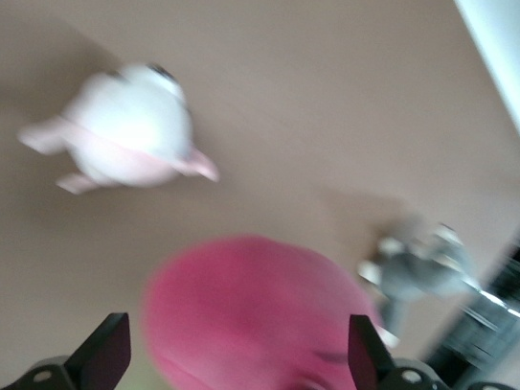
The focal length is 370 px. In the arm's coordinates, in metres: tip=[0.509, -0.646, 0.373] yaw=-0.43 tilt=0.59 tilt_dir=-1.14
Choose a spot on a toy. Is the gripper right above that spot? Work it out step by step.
Toy: at (250, 326)
Going straight down, the gripper lands at: (141, 172)
Offset right in the picture ≈ 0.013 m
Offset up in the picture ≈ -0.017 m
Picture right, in the arm's axes = (cos(yaw), sin(yaw)) = (cos(-0.43), sin(-0.43)) = (0.909, -0.417)
Picture up, in the arm's axes = (-sin(yaw), cos(yaw)) = (0.417, 0.909)
Move = offset right × picture right + offset up × picture up = 0.013 × (0.909, -0.417) + (-0.017) × (0.417, 0.909) = (0.005, -0.021) m
Goal = tip + move = (0.509, -0.646) + (0.005, -0.021) = (0.514, -0.667) m
Distance to move = √(0.005² + (-0.021)²) = 0.022 m
Lined up (within 0.02 m)? 0.022 ≥ 0.02, so no
